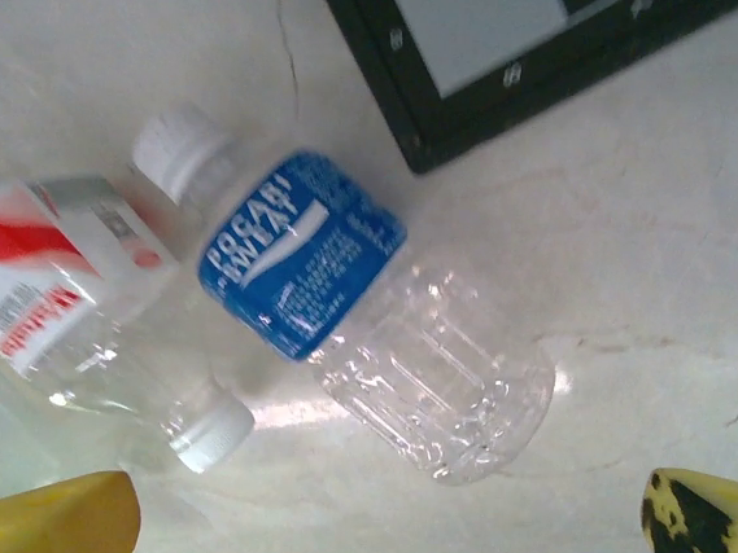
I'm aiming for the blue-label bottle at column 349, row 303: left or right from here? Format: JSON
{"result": "left"}

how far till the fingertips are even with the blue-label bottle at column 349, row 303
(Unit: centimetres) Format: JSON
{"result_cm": 7.6}

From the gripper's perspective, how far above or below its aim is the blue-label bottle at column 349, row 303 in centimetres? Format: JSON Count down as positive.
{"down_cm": -0.2}

